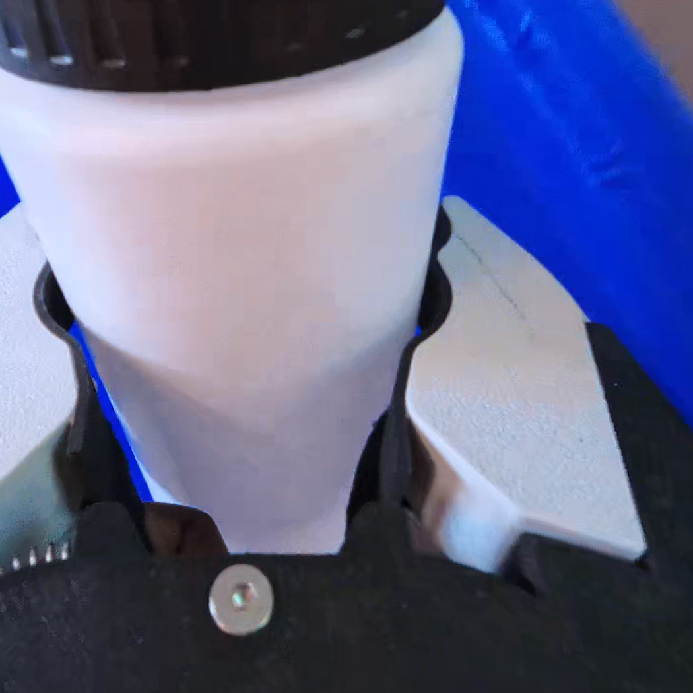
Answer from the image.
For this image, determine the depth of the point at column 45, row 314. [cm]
About 8.1 cm.
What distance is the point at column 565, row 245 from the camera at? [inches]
About 9.3 in.
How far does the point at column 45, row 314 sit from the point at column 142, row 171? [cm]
About 4.1 cm.
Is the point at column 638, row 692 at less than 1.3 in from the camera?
No.
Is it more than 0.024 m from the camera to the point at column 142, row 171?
Yes.
